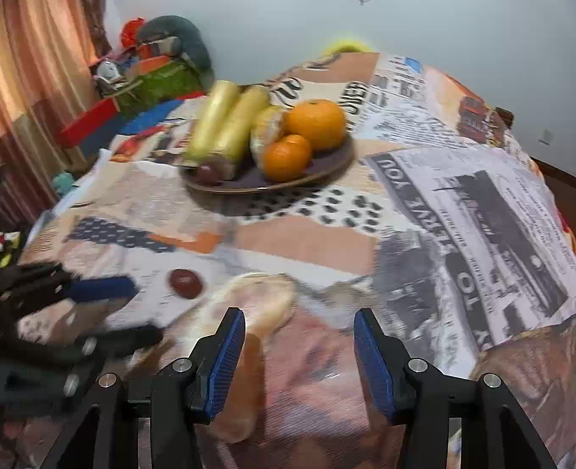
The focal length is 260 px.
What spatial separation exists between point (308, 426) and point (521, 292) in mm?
194

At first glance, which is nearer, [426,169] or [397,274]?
[397,274]

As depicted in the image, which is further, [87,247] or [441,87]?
[441,87]

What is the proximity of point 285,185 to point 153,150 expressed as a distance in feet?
0.789

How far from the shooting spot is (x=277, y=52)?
4.168 feet

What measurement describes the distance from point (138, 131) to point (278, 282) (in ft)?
3.212

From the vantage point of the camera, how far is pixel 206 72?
1.463m

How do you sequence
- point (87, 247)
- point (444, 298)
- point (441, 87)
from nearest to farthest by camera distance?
1. point (444, 298)
2. point (87, 247)
3. point (441, 87)

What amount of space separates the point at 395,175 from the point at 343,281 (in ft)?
0.422

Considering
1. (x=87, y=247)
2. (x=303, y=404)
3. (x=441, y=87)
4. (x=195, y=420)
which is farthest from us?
(x=441, y=87)

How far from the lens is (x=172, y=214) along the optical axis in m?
0.244

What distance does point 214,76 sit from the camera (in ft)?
4.926

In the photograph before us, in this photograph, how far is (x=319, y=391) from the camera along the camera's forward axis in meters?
0.118

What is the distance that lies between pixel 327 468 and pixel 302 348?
0.230ft

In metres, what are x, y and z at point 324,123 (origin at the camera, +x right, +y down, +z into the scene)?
(0.035, -0.113, 0.248)

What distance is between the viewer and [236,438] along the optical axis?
10.0cm

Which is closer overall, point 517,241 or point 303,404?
point 303,404

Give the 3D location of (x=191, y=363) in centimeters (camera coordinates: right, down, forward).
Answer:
(-3.2, 4.2, 7.5)

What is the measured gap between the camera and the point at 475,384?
0.059m

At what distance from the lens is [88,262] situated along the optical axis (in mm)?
207

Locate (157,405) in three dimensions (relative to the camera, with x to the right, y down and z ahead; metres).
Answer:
(-0.037, 0.047, 0.055)

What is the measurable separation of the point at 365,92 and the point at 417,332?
427mm

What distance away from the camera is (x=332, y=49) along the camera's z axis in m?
1.163
